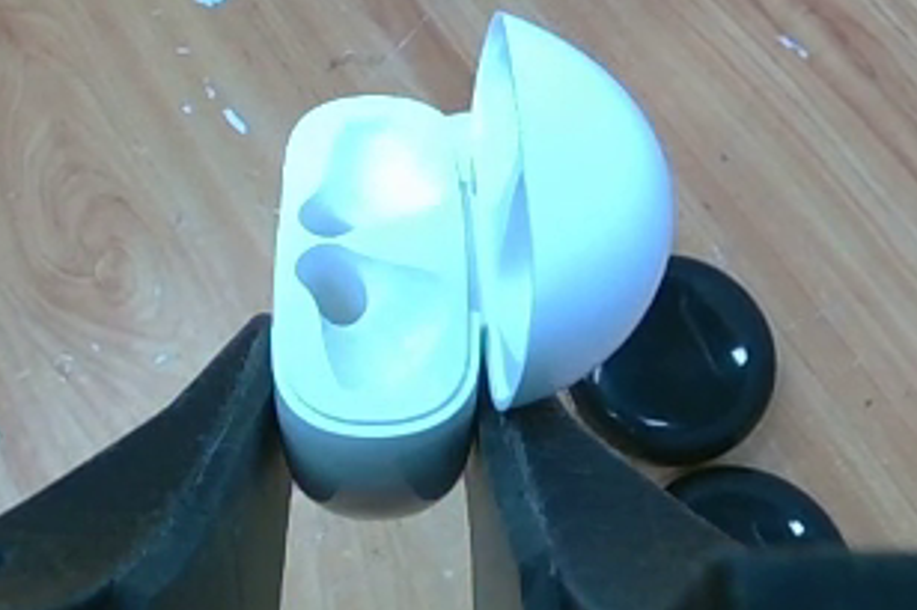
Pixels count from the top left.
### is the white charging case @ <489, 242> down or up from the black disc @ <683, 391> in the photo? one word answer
up

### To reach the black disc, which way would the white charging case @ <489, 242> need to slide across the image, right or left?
right

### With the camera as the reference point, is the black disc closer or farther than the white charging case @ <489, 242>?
farther

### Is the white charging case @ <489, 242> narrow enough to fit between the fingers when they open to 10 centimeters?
yes

